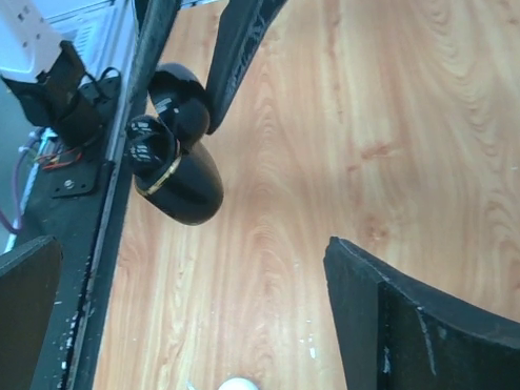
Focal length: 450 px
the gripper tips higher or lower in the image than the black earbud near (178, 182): lower
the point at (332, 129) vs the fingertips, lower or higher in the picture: higher
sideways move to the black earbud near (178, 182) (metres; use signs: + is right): -0.003
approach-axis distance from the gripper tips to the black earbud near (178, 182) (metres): 0.018
